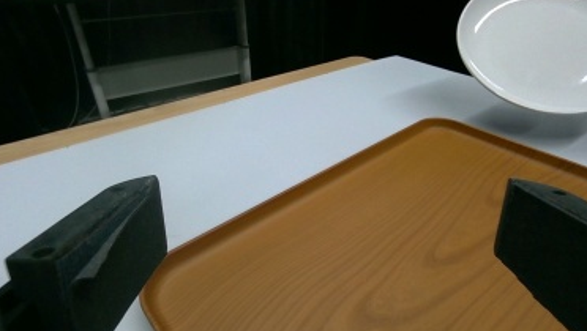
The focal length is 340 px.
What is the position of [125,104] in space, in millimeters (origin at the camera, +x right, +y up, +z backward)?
(-817, 295, -1674)

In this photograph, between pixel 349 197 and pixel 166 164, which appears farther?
pixel 166 164

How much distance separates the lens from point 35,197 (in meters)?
0.309

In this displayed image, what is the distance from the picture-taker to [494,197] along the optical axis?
0.303 metres

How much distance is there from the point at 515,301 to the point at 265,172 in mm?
228

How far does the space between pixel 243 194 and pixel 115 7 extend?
62.69 inches

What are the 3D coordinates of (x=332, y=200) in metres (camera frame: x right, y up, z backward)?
(0.034, -0.031, -0.302)

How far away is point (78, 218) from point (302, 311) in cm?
17.2

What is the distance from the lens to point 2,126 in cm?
131.4

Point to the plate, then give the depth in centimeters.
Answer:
(549, 41), 41.0 centimeters

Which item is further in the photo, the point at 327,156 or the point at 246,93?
the point at 246,93

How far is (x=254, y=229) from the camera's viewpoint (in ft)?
0.893

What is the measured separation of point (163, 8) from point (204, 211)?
163.4 cm

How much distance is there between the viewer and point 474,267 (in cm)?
23.8

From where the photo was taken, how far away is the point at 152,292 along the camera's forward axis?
0.712 ft

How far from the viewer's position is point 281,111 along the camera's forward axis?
470 millimetres

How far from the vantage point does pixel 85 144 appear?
1.292ft

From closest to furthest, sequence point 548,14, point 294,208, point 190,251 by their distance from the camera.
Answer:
point 190,251
point 294,208
point 548,14
